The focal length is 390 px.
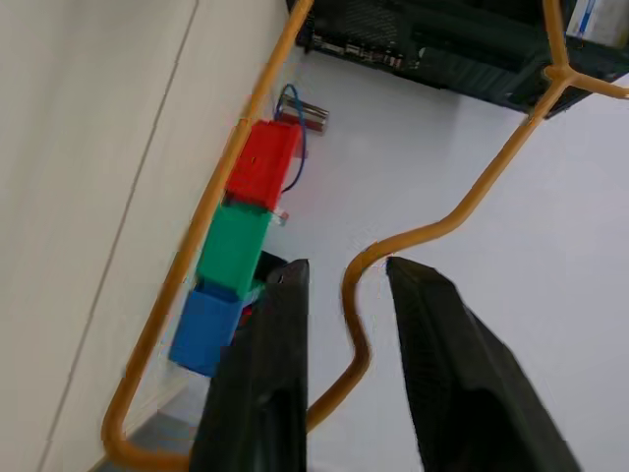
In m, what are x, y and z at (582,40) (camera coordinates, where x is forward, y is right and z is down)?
(0.490, 0.344, -0.249)

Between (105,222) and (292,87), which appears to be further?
(292,87)

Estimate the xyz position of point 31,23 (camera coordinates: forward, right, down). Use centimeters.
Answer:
(16.4, -12.2, -9.2)

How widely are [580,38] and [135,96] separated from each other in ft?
1.78

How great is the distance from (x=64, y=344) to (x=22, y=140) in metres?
0.16

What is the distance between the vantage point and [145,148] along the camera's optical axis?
0.29m

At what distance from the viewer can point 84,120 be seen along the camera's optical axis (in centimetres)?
21.4

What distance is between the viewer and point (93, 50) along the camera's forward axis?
8.01 inches

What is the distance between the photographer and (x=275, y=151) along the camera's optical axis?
1.703 feet

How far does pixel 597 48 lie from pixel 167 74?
52.3 centimetres

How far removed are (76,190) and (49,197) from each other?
21mm

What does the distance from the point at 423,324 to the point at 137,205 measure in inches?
11.33

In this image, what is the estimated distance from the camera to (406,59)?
63.9 cm

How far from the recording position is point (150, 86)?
0.27m

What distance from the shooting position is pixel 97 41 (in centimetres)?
20.4

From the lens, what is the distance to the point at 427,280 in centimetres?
7.9

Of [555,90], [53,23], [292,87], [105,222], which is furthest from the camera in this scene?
[292,87]

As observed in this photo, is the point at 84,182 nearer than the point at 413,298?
No

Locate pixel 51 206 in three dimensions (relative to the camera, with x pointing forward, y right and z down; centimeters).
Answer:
(21.2, -14.6, -1.6)

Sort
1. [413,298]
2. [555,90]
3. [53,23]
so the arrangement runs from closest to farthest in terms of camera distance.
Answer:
[413,298], [555,90], [53,23]

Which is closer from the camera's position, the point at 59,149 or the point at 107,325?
the point at 59,149

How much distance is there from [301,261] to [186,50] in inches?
10.56

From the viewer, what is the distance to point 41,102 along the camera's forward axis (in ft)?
0.60
